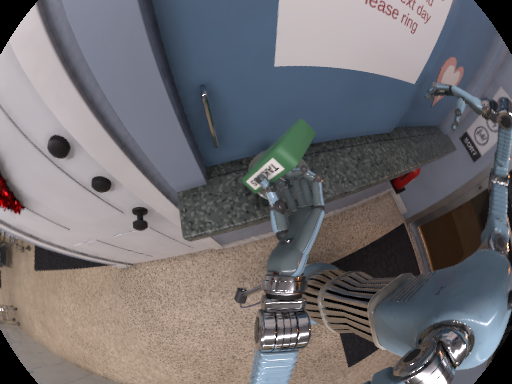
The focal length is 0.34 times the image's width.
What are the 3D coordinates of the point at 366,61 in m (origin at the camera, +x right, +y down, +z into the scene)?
(0.247, -0.292, 0.258)

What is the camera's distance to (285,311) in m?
0.194

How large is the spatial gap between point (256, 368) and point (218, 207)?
1.162 feet

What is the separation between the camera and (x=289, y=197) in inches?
12.50

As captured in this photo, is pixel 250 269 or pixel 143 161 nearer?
pixel 143 161

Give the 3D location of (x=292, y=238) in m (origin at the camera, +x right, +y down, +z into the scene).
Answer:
(0.053, 0.068, 0.244)

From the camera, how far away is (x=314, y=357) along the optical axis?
938 mm

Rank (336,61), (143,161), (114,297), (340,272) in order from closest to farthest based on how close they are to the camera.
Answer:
(336,61) < (143,161) < (340,272) < (114,297)

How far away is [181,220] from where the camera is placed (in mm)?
407

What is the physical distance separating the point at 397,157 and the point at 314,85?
1.551 feet

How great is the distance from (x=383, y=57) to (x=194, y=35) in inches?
15.93

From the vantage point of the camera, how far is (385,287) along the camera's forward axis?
374mm

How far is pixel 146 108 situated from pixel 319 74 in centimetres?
32.6

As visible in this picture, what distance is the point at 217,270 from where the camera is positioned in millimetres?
1294

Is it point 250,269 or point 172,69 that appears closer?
point 172,69

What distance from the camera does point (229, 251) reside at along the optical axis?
53.76 inches

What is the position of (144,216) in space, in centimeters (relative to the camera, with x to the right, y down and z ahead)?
(-40.9, 9.0, 54.8)

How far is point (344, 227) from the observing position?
4.756 ft

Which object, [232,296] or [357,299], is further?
[232,296]

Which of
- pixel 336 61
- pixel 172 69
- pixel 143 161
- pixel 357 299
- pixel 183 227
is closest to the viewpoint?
pixel 172 69

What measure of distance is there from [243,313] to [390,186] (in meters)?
1.857

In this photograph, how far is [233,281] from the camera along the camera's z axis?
4.128 ft

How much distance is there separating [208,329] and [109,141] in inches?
57.74
